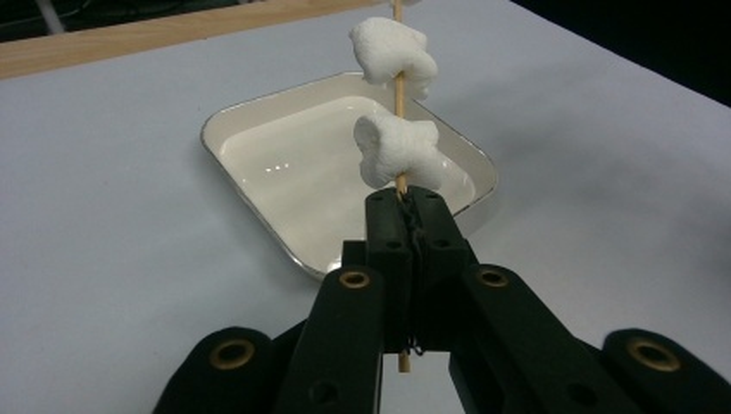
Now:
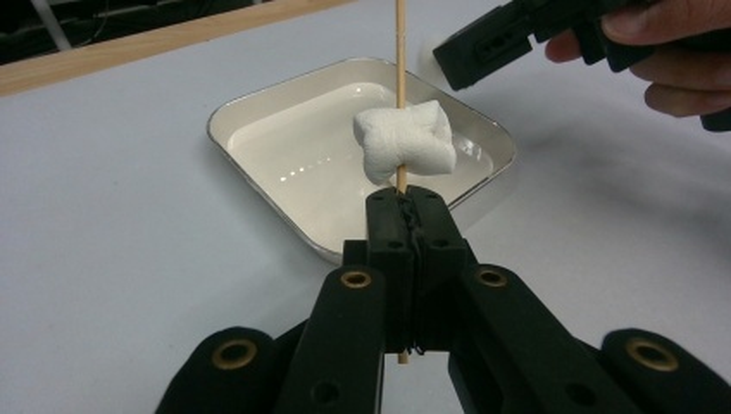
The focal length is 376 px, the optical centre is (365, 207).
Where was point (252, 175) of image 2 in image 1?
[242, 184]
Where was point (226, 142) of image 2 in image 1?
[218, 149]
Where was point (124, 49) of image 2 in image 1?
[119, 38]
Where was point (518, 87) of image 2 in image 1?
[506, 113]
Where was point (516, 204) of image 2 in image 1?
[494, 232]
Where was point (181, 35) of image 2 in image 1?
[179, 28]
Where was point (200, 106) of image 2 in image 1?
[194, 108]
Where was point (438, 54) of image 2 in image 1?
moved
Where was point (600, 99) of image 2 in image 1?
[582, 132]
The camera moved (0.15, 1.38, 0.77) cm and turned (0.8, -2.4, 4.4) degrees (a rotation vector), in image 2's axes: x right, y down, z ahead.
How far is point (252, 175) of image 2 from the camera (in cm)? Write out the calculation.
Same point in image 1: (242, 184)
Lens distortion: small
With the camera's turn undone = (242, 184) rotated by (-0.8, 2.4, -4.4) degrees = (258, 198)
Parallax in y = 198 − 175 = 23 px
Pixels from centre = 198 − 207 = -9 px
Depth = (focal length × move down − pixels from centre × move ahead) ÷ parallax = (376 × 1.38 − (-9) × 0.77) ÷ 23 = (518.88 − (-6.93)) ÷ 23 = 525.81 ÷ 23 = 22.9 cm
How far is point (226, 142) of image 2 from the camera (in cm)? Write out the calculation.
Same point in image 1: (218, 149)
Lens distortion: small
With the camera's turn undone = (218, 149) rotated by (-0.8, 2.4, -4.4) degrees = (232, 166)
Parallax in y = 166 − 142 = 24 px
Pixels from centre = 166 − 207 = -41 px
Depth = (focal length × move down − pixels from centre × move ahead) ÷ parallax = (376 × 1.38 − (-41) × 0.77) ÷ 24 = (518.88 − (-31.57)) ÷ 24 = 550.45 ÷ 24 = 22.9 cm
